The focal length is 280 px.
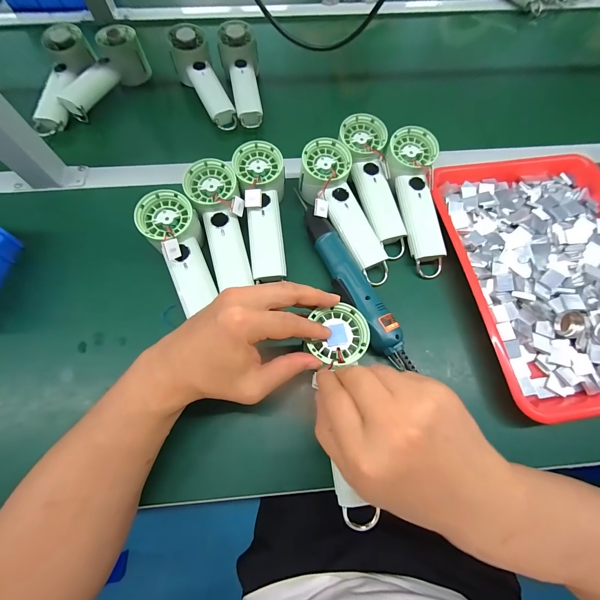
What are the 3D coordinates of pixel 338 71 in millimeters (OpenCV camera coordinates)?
(154, -911, 1132)

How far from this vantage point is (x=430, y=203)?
0.37m

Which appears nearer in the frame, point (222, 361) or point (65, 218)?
point (222, 361)

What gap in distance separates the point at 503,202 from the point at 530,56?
1.12 m

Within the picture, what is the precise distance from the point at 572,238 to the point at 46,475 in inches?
23.97

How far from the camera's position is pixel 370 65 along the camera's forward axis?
1.12 metres

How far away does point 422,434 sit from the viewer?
0.530 feet

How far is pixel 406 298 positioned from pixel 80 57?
648 millimetres

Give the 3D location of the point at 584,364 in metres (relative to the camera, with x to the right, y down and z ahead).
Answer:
(0.314, 0.071, 0.314)

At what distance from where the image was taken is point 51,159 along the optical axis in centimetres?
39.0

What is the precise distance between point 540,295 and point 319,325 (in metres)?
0.28

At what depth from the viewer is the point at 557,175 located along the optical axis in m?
0.41

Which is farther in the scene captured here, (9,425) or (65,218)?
(65,218)

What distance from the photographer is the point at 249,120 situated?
1.503ft

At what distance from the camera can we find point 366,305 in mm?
310

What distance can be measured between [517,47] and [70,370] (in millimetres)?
1586

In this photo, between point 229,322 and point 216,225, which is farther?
point 216,225

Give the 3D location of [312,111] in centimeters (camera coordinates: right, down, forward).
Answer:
(5.2, -79.3, 119.3)

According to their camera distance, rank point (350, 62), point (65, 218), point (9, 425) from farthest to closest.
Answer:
point (350, 62), point (65, 218), point (9, 425)

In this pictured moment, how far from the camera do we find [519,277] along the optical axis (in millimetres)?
342

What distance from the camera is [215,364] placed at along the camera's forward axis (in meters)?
0.21

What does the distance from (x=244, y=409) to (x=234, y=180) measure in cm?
27.0

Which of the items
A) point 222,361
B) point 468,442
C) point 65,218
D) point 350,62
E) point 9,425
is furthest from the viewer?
point 350,62
